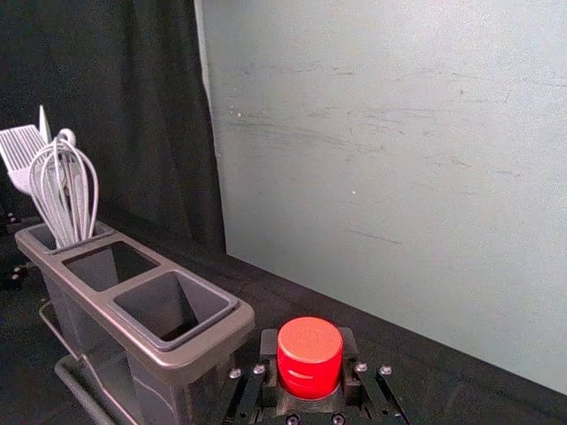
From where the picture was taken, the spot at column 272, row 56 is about 75.5 cm away.
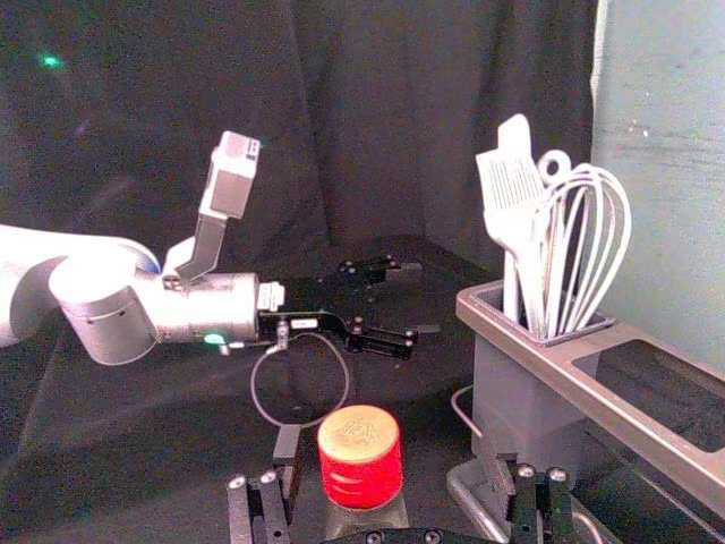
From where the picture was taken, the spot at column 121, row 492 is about 34.8 cm away.
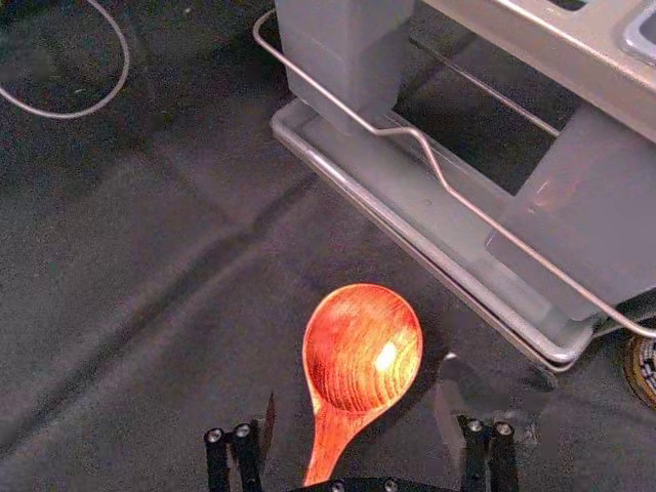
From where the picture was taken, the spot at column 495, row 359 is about 22.5 cm away.
